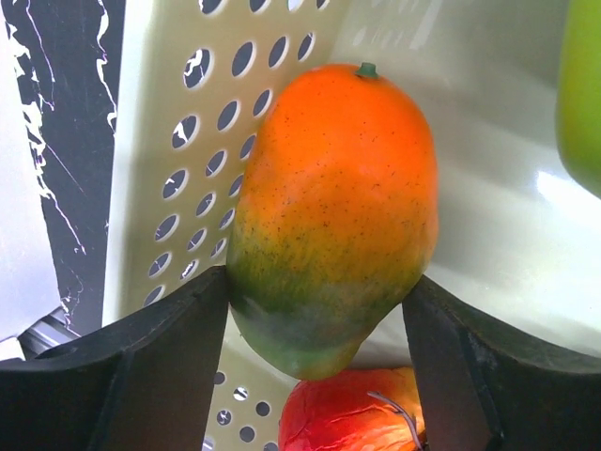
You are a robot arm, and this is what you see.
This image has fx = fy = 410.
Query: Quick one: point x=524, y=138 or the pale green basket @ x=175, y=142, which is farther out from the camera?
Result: Point x=524, y=138
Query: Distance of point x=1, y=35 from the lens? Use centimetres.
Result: Roughly 23.3 cm
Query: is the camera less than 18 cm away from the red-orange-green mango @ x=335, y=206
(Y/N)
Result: Y
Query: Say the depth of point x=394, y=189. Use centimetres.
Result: Roughly 10.4 cm
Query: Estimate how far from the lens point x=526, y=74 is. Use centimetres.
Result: Roughly 11.2 cm
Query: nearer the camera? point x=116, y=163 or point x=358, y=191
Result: Point x=116, y=163
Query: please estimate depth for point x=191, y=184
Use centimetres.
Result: Roughly 10.5 cm
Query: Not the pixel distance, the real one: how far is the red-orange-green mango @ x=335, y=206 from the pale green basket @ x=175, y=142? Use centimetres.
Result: Roughly 4.2 cm
